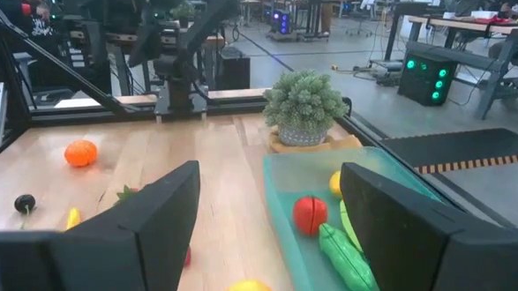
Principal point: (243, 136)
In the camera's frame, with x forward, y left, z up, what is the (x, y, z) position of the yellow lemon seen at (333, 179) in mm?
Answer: (424, -134, -71)
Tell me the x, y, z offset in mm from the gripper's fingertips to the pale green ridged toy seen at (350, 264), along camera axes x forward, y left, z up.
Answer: (187, -102, -120)
